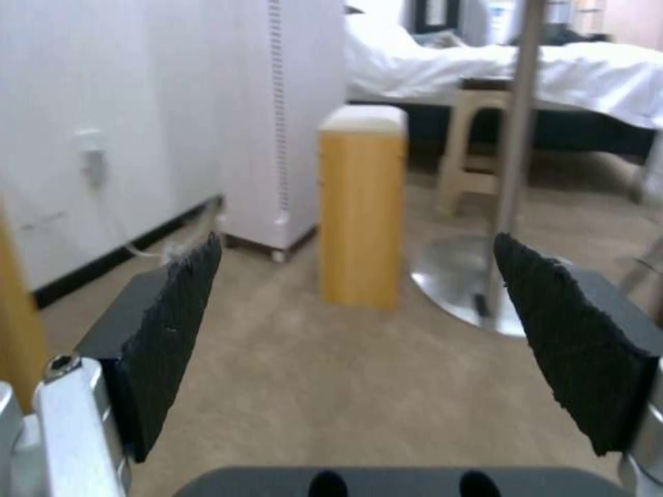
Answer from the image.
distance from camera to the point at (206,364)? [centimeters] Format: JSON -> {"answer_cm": 83.0}
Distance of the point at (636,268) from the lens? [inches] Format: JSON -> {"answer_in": 44.8}
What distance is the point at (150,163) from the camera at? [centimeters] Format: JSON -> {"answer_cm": 130.4}
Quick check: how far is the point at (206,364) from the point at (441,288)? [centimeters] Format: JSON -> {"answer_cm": 71.4}
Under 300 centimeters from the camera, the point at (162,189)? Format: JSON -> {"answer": true}
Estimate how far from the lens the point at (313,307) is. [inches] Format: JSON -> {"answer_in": 40.1}
